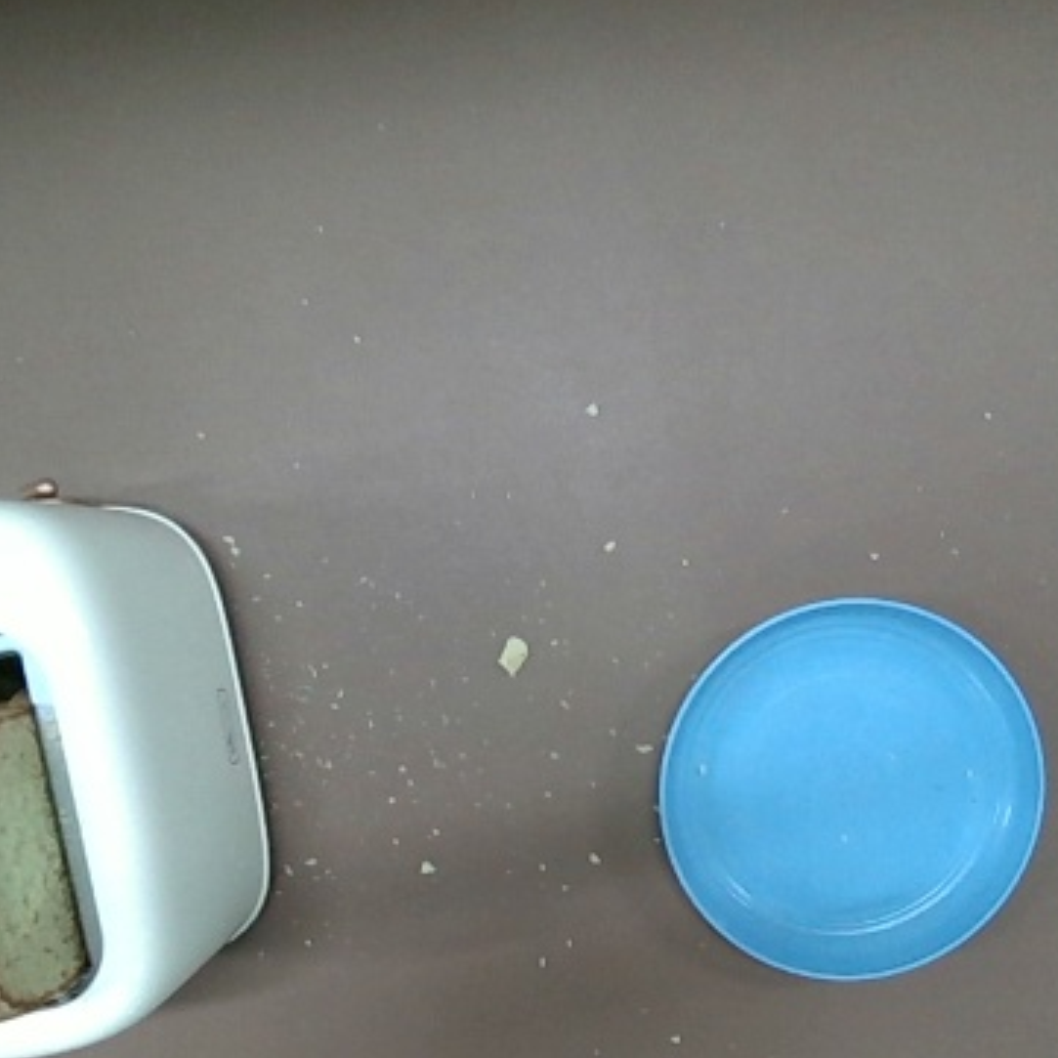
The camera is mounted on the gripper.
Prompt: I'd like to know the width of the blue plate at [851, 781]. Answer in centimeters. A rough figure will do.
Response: approximately 20 cm

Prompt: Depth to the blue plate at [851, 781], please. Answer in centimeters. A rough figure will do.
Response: approximately 60 cm

